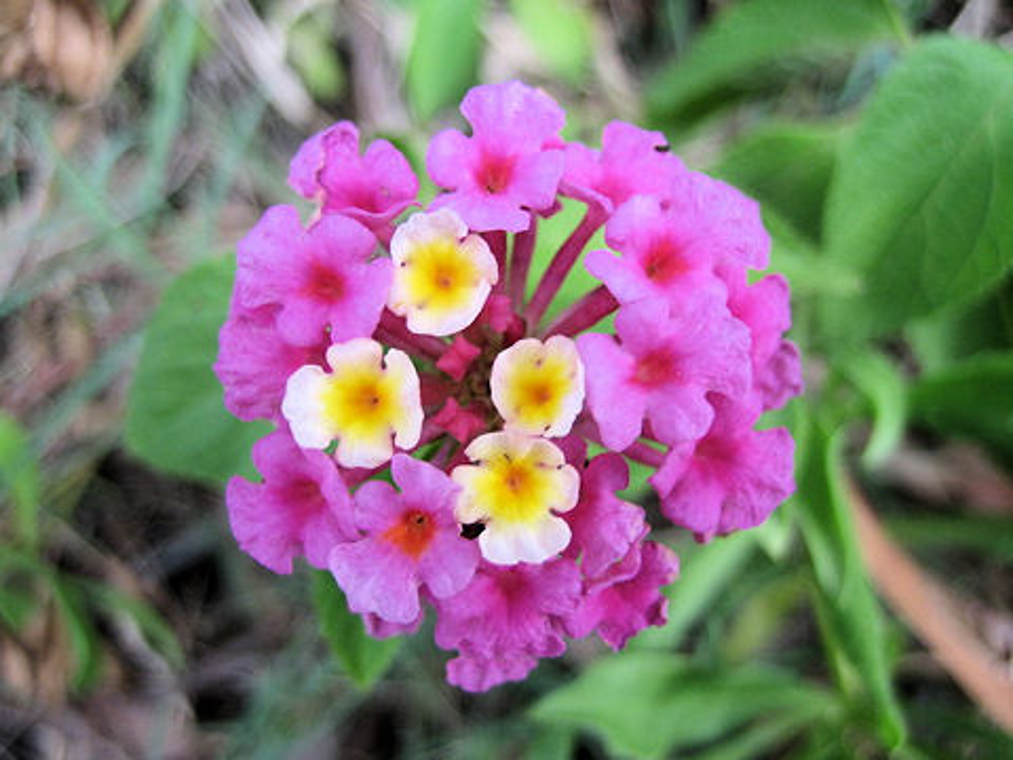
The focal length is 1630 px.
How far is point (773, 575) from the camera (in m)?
0.14
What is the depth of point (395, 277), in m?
0.09
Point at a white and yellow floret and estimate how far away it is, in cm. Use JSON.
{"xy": [355, 404], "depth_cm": 9.0}
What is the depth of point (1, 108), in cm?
14.2
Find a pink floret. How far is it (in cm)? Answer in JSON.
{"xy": [663, 370], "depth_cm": 9.0}
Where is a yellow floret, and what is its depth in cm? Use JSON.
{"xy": [539, 385], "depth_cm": 8.9}
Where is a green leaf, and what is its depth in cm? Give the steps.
Position in the image: (845, 585)
Edges: (811, 425), (883, 742)
Size in pixels = √((883 - 811)² + (742 - 425)²) = 325 px
Real size ≈ 2.2 cm
Depth = focal length · real size / size in pixels = 1630 · 2.2 / 325 = 11.0 cm
